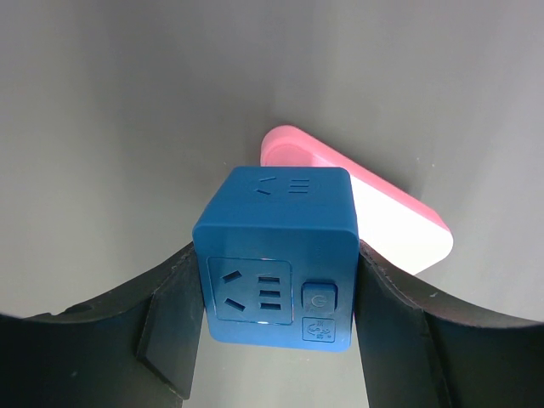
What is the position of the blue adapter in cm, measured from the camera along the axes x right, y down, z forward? 0.0, 1.2, 11.2
